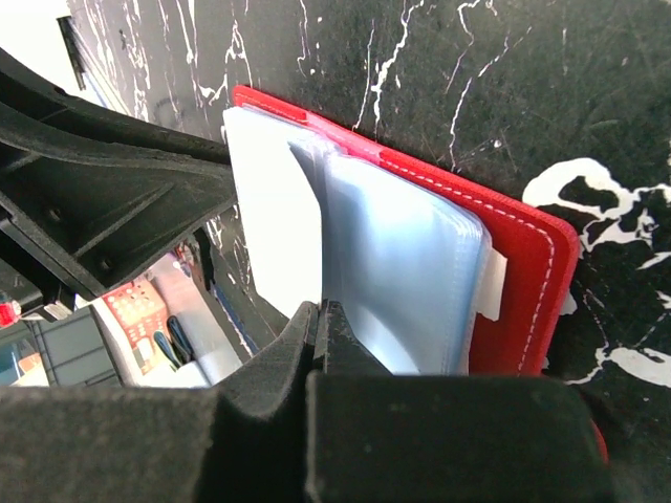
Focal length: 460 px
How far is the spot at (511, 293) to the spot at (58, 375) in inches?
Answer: 103.9 inches
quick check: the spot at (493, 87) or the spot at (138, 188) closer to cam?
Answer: the spot at (493, 87)
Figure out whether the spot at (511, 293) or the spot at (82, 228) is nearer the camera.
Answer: the spot at (511, 293)
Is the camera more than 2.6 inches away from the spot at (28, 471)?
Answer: no
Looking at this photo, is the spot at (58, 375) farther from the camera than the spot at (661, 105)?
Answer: yes
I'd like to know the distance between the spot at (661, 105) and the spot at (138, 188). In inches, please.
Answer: 6.9 inches
